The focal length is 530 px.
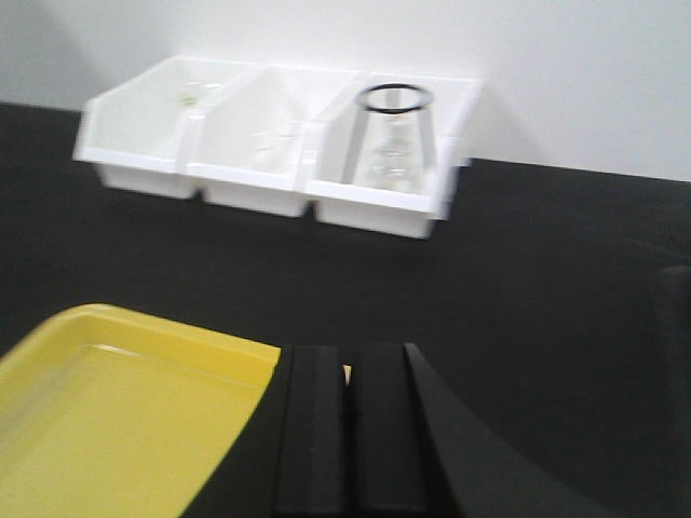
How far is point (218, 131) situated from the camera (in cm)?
67.7

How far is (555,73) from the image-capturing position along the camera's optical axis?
2.147ft

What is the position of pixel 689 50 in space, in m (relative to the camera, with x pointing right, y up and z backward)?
(0.380, 0.213, -0.593)

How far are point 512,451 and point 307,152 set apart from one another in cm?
53.9

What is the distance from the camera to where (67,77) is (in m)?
0.923

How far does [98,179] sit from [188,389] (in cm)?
43.0

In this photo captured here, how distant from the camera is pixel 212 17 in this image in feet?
2.515

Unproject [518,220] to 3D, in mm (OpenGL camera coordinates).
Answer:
(203, 25, -628)

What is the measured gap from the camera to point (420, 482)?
77mm

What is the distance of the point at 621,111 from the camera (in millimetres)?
655

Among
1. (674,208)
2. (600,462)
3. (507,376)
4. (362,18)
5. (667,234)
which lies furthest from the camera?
(362,18)

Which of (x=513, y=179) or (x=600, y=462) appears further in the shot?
(x=513, y=179)

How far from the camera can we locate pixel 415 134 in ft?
2.067

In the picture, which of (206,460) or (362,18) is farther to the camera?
(362,18)

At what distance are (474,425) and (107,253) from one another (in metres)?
0.604

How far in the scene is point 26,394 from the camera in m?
0.443

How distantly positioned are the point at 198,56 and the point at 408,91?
359 millimetres

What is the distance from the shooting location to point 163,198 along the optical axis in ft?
2.312

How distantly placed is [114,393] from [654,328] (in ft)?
1.558

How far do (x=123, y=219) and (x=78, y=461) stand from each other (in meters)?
0.338

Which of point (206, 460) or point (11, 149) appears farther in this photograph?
point (11, 149)

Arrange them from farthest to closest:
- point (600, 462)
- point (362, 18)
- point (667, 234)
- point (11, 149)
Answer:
1. point (11, 149)
2. point (362, 18)
3. point (667, 234)
4. point (600, 462)

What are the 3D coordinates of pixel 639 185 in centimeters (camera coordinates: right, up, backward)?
(37.1, 7.2, -67.7)
